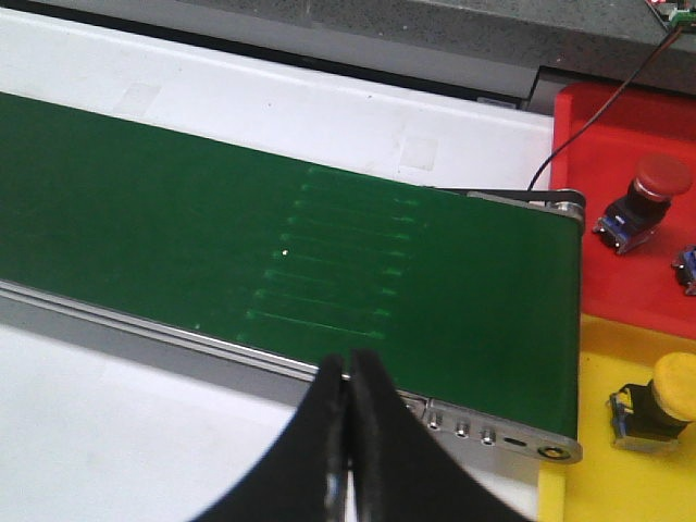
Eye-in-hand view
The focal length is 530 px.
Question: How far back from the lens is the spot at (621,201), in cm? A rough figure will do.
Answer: 40

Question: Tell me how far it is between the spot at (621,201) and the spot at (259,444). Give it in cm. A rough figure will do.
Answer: 31

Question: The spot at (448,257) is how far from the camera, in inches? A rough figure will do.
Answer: 13

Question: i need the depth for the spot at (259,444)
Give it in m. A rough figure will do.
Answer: 0.33

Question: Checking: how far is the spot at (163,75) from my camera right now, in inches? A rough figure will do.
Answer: 22

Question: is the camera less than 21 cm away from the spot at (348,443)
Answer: Yes.

